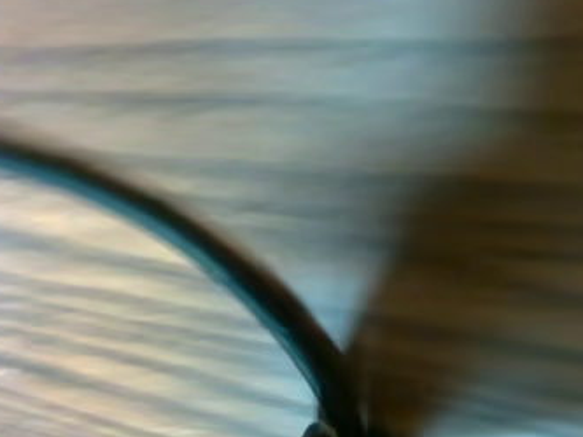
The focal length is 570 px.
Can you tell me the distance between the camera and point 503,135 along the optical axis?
0.07 metres

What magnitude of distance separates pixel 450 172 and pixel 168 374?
0.213ft

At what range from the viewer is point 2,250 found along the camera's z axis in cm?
10.5

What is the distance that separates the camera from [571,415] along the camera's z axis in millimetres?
78

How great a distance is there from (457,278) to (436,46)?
31mm

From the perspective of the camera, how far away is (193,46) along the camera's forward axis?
7.4cm

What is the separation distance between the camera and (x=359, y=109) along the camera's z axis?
2.75 inches

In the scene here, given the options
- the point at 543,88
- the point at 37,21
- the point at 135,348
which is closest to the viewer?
the point at 543,88

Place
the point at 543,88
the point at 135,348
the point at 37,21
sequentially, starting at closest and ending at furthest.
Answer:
the point at 543,88, the point at 37,21, the point at 135,348

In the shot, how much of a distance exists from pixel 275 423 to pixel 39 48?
0.230 ft

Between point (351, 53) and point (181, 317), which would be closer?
point (351, 53)

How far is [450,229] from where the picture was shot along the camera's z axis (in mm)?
72

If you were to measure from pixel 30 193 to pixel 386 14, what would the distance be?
0.06m

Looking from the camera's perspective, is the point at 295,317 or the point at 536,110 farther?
the point at 295,317

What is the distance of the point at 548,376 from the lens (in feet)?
0.25

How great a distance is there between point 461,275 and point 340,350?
0.079 ft

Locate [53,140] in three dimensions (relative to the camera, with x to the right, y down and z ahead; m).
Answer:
(-0.035, -0.011, 0.089)

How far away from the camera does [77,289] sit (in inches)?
4.04

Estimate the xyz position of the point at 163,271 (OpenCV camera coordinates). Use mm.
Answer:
(-20, 9, 94)

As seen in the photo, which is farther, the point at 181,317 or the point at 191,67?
the point at 181,317

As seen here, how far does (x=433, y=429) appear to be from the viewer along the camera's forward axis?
8.9cm

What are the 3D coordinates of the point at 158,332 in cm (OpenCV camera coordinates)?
(-2.3, 2.0, 10.1)
